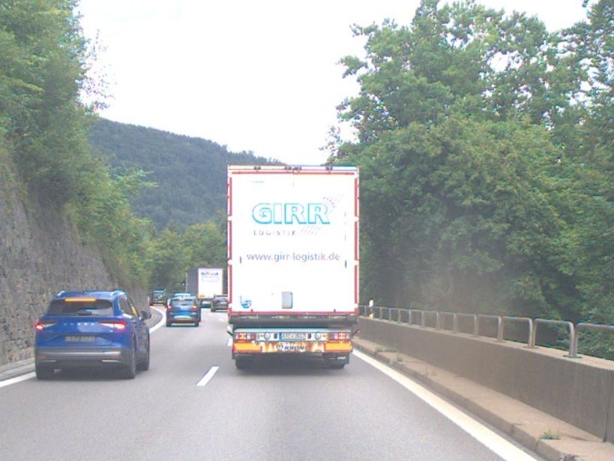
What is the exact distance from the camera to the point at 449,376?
2148cm

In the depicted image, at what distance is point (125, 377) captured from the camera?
2190 cm

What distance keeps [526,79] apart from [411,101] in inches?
263

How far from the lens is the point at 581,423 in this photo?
13344 millimetres

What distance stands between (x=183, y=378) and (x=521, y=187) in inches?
1295

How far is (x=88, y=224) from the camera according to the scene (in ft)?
149

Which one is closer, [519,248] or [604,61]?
[604,61]

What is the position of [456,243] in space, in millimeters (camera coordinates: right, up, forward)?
(6629, -543, 53475)

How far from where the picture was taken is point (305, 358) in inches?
967

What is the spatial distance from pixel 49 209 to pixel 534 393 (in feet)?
80.1

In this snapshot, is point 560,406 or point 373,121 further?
point 373,121

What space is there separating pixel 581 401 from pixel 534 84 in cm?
5584

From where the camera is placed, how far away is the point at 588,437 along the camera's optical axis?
12.3m

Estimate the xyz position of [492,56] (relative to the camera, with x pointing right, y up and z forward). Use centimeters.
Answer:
(1069, 949, 6997)

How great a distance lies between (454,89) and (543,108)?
206 inches

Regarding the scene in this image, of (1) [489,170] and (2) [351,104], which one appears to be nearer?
(1) [489,170]

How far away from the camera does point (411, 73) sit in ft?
209

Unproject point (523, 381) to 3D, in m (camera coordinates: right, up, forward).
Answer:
(3.03, -2.00, 16.79)

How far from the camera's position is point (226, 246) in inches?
896

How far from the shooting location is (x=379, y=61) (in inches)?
2554

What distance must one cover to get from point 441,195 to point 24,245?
2751 centimetres

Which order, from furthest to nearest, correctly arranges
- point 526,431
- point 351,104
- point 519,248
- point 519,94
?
point 519,94, point 351,104, point 519,248, point 526,431

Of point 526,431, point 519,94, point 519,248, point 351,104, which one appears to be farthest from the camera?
point 519,94
